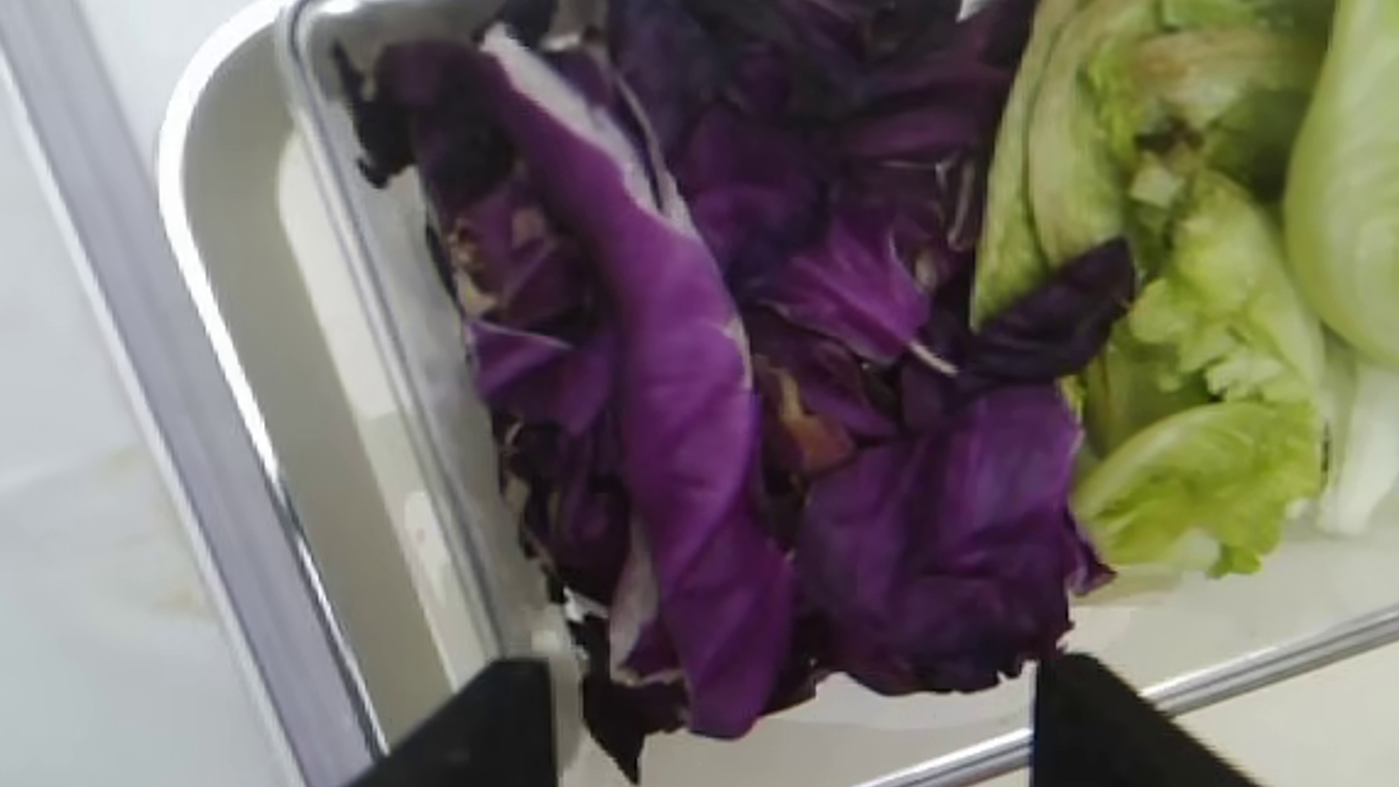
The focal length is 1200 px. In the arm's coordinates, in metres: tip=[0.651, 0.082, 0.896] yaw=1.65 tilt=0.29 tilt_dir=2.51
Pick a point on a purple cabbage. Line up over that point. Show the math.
Purple cabbage: at (736, 427)
Where the gripper would land: (709, 588)
Error right in the picture ≈ 0.004 m
Error up in the picture ≈ 0.025 m
Picture right, in the arm's axes = (cos(yaw), sin(yaw)) = (cos(1.65), sin(1.65)) = (-0.079, 0.997)
Picture up, in the arm's axes = (-sin(yaw), cos(yaw)) = (-0.997, -0.079)
Move = error right × picture right + error up × picture up = 0.004 × (-0.079, 0.997) + 0.025 × (-0.997, -0.079) = (-0.025, 0.002) m
New position = tip + move = (0.651, 0.082) + (-0.025, 0.002) = (0.626, 0.084) m
Length of the move = √((-0.025)² + 0.002²) = 0.025 m
Lined up before the move (within 0.02 m)? 0.025 ≥ 0.02, so no
